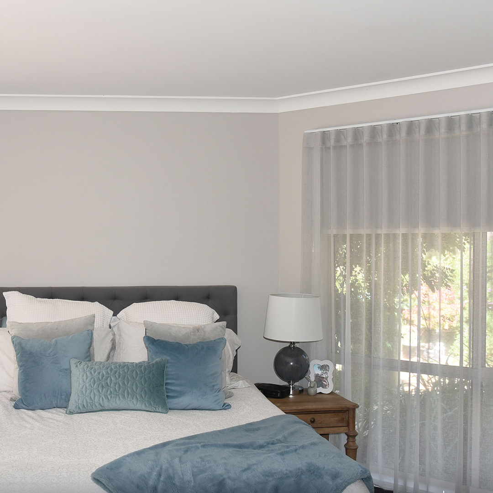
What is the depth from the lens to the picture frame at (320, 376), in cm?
340.2
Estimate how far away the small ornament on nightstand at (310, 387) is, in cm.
333.0
